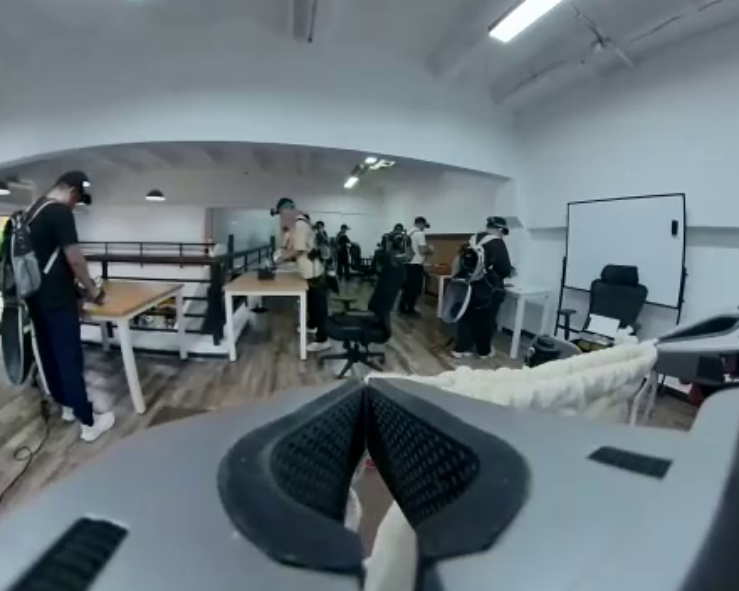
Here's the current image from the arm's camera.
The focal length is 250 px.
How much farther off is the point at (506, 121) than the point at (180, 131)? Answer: 2.8 feet.
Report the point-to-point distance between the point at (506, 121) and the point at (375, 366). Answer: 11.0 feet.
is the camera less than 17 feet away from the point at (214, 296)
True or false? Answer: True.
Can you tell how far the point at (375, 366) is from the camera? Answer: 7.5 feet.
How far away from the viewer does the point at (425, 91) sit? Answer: 7.3 feet.
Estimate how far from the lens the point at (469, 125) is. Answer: 8.1 feet.
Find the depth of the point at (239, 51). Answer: 5.3 feet.
